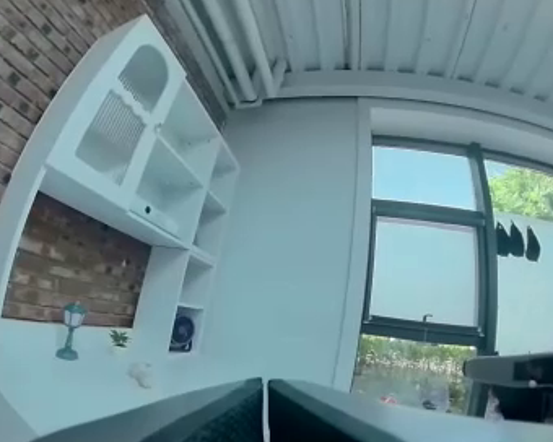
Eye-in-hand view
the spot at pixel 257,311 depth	133 centimetres
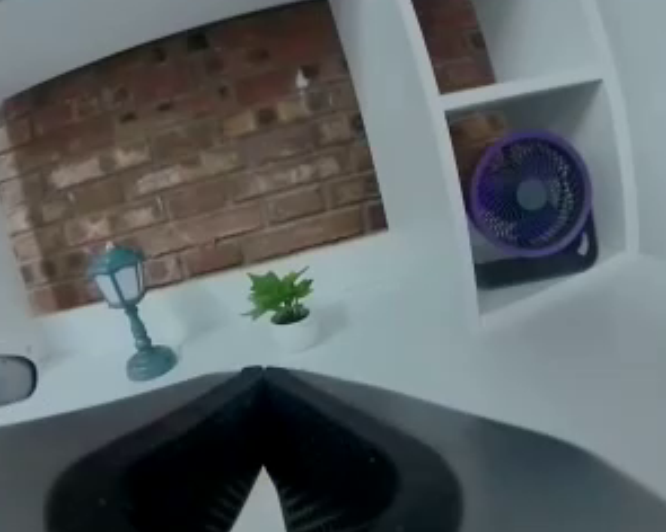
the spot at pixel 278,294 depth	44 centimetres
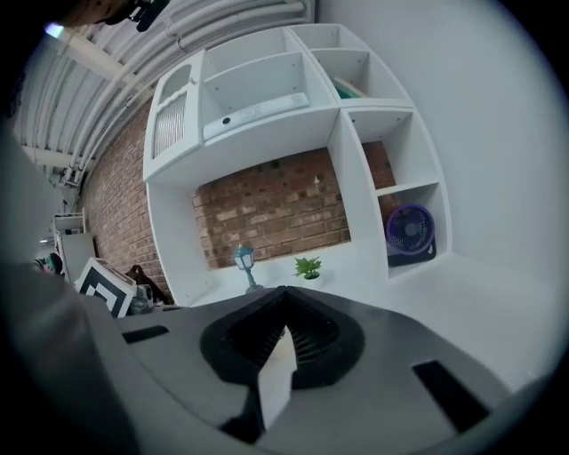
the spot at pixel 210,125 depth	32 centimetres
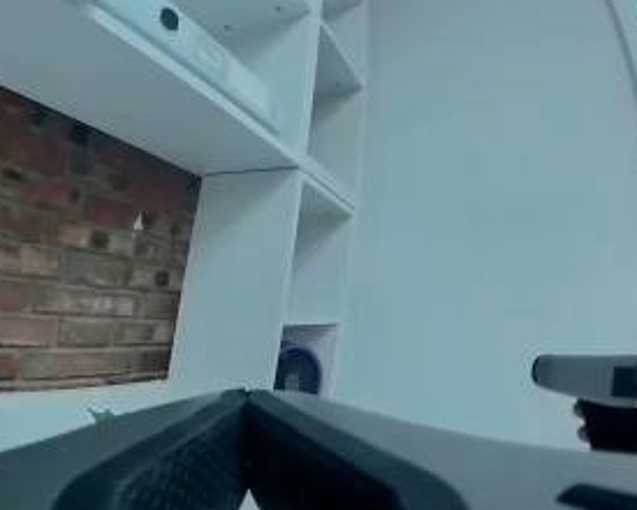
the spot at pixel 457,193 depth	88 centimetres
